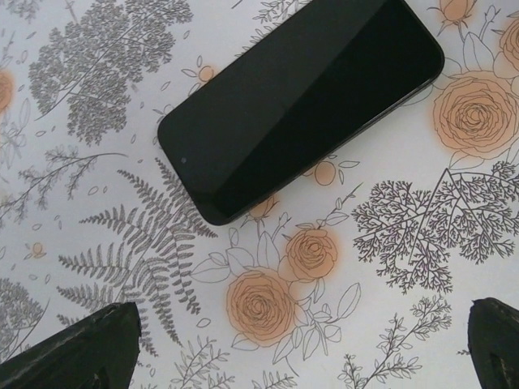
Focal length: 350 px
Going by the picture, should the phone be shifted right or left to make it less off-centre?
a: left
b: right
a
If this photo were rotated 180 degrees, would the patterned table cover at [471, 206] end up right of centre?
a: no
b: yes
a
